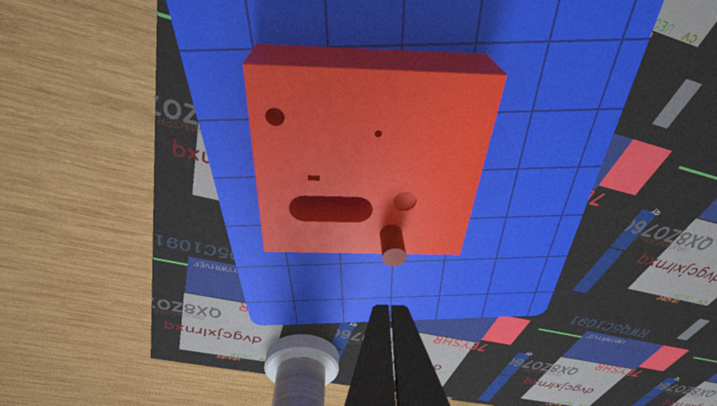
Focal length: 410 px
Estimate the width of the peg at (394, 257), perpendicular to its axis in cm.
2 centimetres
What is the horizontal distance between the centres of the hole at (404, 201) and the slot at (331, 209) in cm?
6 centimetres
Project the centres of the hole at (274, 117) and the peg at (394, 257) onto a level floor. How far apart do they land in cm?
13 centimetres
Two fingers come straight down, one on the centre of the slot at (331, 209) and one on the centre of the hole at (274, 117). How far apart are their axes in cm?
9 centimetres
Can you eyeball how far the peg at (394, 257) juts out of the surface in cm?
3 centimetres
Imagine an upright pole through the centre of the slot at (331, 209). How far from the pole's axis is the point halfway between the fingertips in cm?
8 centimetres
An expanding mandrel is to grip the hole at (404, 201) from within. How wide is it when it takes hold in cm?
2 centimetres
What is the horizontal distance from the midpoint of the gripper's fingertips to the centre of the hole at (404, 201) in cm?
8 centimetres
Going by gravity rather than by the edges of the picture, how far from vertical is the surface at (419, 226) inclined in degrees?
90 deg
